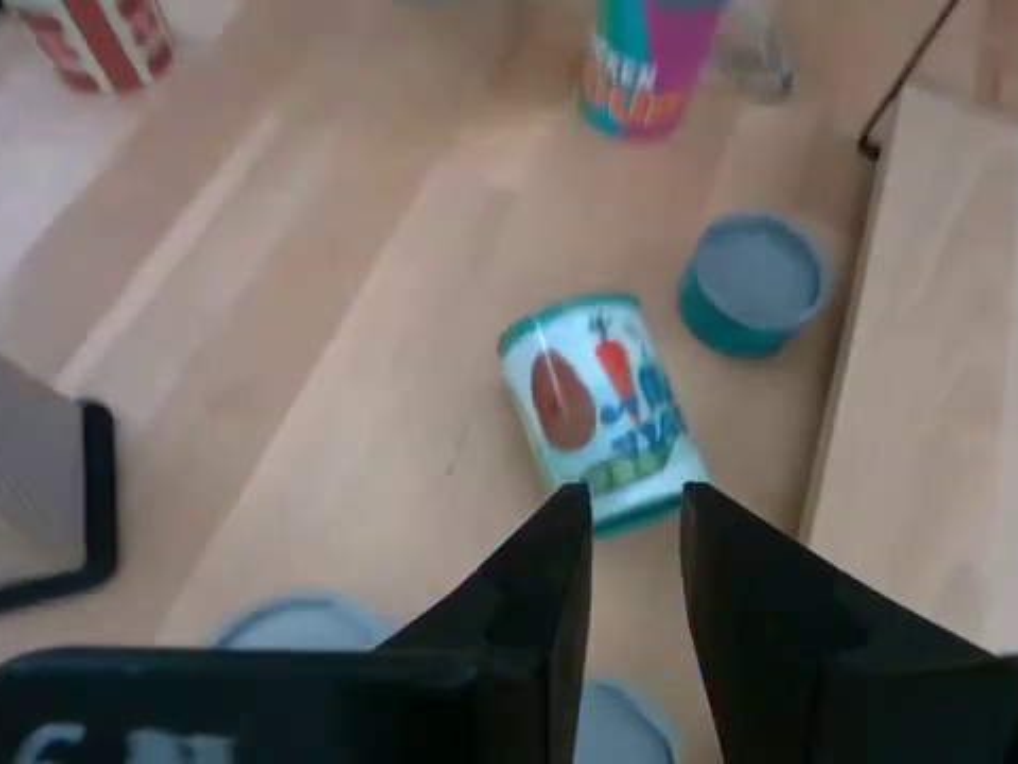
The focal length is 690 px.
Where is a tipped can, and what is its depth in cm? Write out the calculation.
Location: (605, 408)
Edges: (531, 442), (671, 386)
Size in the image = √((671 − 531)² + (442 − 386)²) = 151 px
Physical size ≈ 5.7 cm
Depth = focal length × physical size / size in the image = 690 × 5.7 / 151 = 26.0 cm
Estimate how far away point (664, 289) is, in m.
0.349
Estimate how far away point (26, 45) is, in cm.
35.2
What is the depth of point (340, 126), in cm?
36.1
